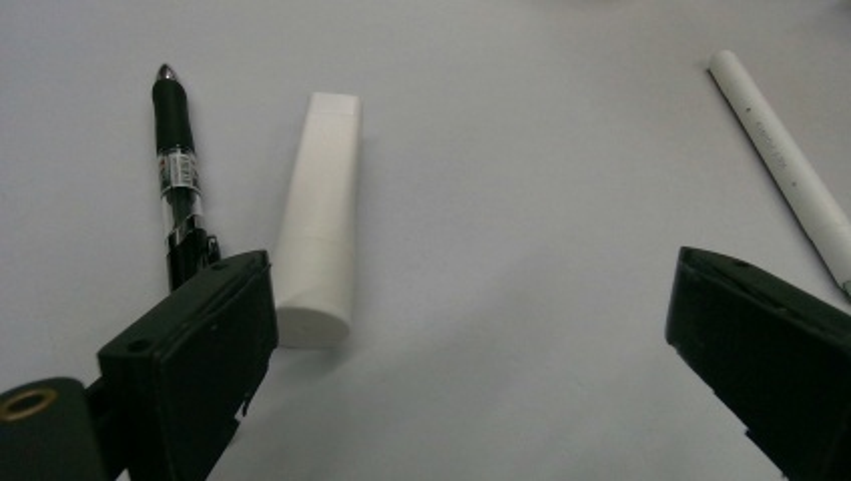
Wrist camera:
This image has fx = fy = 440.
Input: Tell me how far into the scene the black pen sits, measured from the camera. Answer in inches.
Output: I'd say 6 inches.
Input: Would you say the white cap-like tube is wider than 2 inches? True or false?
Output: False
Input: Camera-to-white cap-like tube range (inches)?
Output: About 5 inches.
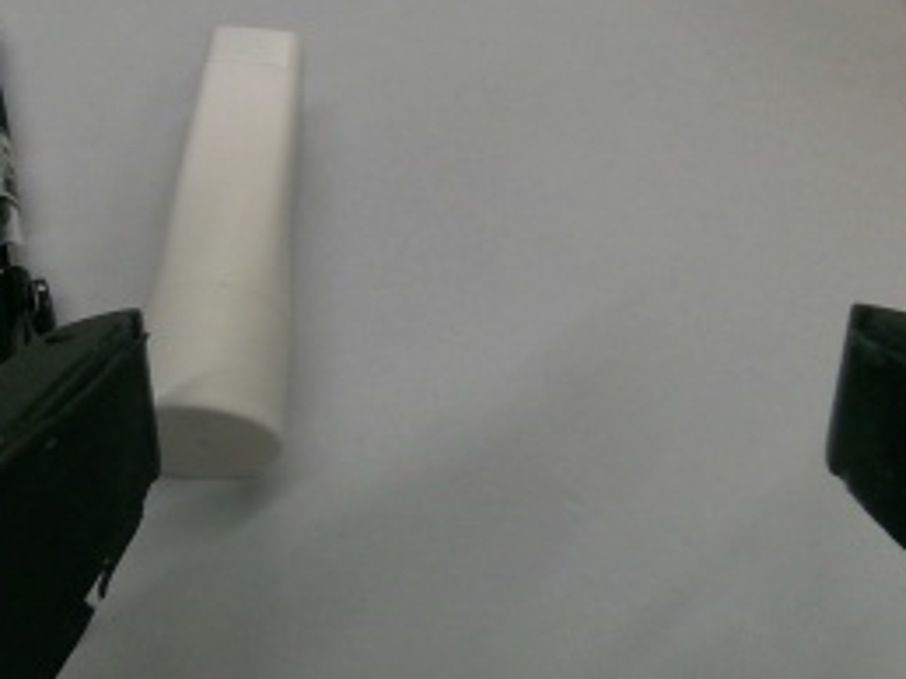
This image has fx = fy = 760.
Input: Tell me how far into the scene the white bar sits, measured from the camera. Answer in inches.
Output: I'd say 5 inches.
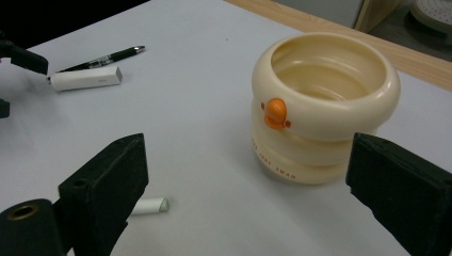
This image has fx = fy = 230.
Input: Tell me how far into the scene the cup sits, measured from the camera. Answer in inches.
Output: I'd say 6 inches.
